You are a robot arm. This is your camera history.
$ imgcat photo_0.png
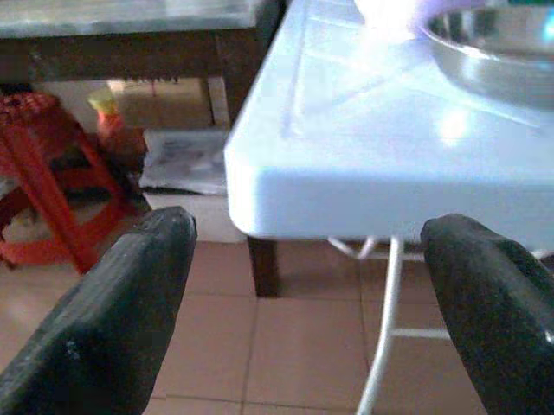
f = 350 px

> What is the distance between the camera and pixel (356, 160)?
About 16.8 cm from the camera.
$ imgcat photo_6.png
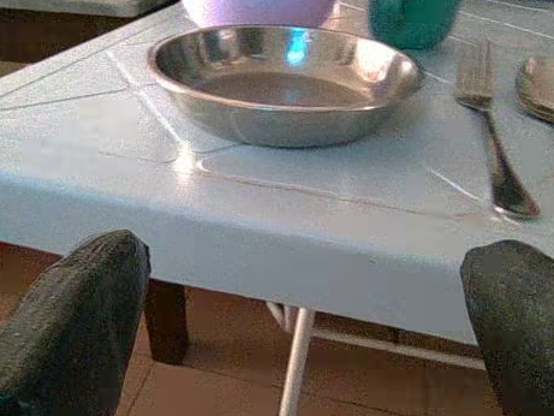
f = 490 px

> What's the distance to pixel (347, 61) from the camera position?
About 33.6 cm from the camera.
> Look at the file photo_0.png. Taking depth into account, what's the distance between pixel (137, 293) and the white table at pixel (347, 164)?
They're about 12.2 cm apart.
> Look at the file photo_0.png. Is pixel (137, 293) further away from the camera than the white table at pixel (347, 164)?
no
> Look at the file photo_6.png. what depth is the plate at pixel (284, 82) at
32.7 cm or so.
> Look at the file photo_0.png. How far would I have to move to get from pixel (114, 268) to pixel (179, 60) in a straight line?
I'd say 55.1 cm.
